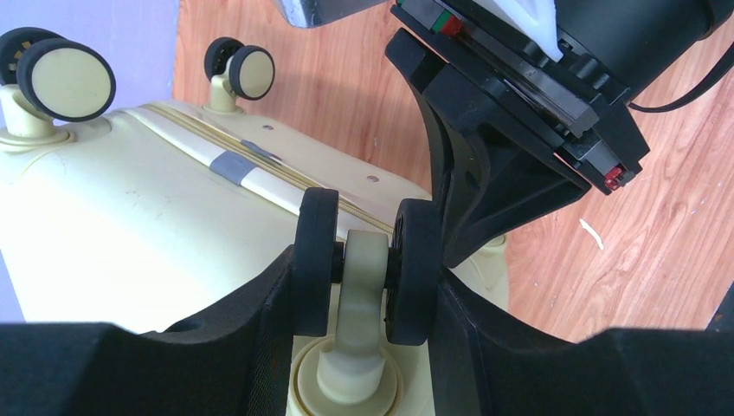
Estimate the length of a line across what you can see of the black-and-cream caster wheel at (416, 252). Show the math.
Actual size ≈ 4.9 cm
Endpoints: (408, 345), (421, 200)
Size in the image = √((421 - 408)² + (345 - 200)²) = 146 px
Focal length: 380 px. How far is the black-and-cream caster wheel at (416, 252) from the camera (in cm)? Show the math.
Distance from the camera = focal length · actual size / size in the image = 380 · 4.9 / 146 = 12.8 cm
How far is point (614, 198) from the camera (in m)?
0.337
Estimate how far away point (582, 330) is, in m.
0.368
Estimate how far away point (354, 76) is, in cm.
43.0
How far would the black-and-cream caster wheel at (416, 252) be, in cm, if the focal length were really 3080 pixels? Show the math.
Distance from the camera = focal length · actual size / size in the image = 3080 · 4.9 / 146 = 103.4 cm
